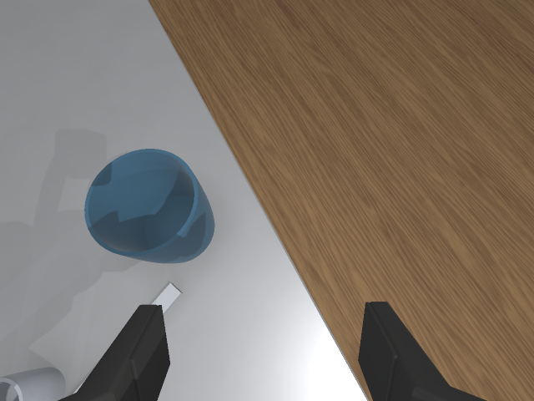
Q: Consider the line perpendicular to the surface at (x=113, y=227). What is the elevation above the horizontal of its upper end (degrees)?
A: 2
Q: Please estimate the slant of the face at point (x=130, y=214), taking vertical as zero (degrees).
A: 5
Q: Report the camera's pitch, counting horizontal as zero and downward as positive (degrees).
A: 71
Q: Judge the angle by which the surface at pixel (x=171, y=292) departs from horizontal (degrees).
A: 1
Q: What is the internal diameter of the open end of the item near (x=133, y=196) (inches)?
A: 3.3
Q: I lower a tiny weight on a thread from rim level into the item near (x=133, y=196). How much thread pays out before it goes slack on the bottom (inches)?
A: 3.6
